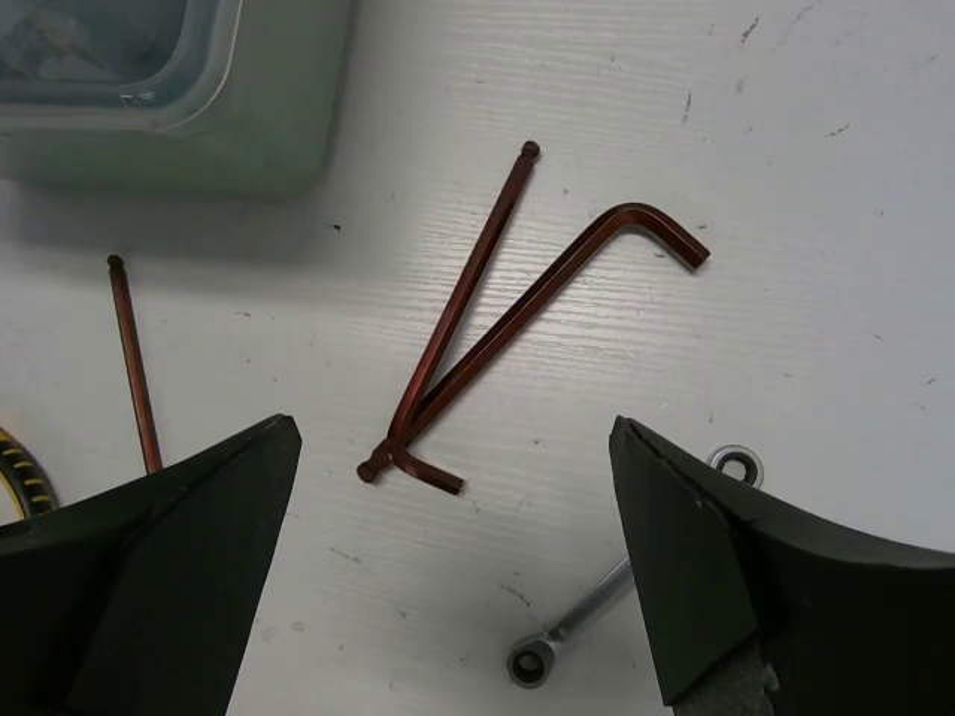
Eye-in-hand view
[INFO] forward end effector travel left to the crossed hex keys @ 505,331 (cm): 10
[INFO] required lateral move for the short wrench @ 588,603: right
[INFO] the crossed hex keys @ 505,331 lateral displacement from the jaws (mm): right: 18
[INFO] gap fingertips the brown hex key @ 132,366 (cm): 22
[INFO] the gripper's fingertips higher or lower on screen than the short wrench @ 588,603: higher
